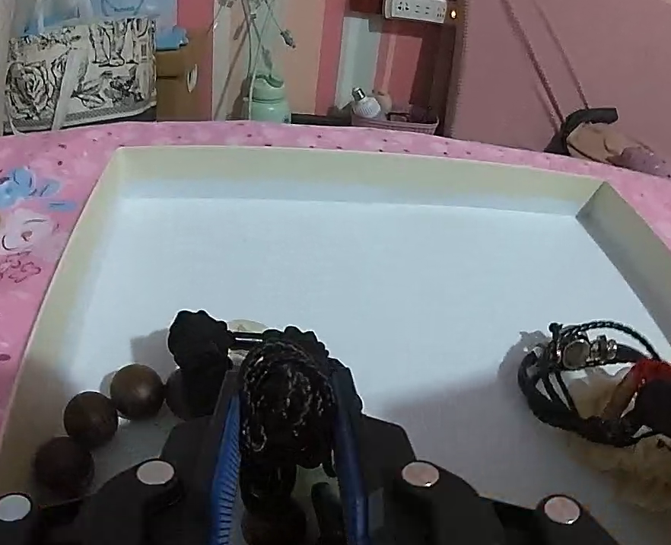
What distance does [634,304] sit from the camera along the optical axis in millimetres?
246

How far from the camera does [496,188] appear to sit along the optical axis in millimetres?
285

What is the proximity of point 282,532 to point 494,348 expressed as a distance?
0.13 meters

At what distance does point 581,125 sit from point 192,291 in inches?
43.01

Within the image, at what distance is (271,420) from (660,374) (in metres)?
0.14

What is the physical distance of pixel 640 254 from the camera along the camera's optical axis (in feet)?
0.86

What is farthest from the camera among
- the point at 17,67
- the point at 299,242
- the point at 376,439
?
the point at 17,67

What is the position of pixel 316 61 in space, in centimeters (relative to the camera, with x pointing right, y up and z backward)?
(-3.3, 47.1, -97.7)

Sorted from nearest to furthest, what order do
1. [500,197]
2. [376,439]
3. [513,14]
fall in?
[376,439] < [500,197] < [513,14]

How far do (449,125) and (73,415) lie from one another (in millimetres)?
992

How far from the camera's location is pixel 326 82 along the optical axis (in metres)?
1.01

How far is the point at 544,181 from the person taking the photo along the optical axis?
0.29 m

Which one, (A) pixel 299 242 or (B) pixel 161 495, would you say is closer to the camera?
(B) pixel 161 495

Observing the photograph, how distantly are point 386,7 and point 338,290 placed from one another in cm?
90.3

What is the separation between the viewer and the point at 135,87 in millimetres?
582

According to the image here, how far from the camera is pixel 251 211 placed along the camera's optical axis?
0.25 metres

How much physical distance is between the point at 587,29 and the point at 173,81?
0.95 metres

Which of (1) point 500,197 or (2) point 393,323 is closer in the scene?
(2) point 393,323

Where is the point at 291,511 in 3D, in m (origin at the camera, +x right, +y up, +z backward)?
(-0.011, -0.065, -0.116)

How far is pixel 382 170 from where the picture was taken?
265 millimetres

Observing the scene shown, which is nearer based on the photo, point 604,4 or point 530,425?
point 530,425

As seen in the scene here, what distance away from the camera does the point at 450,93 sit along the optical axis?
37.81 inches

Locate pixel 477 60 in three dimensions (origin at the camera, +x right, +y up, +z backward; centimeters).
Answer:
(31.2, 44.7, -90.1)
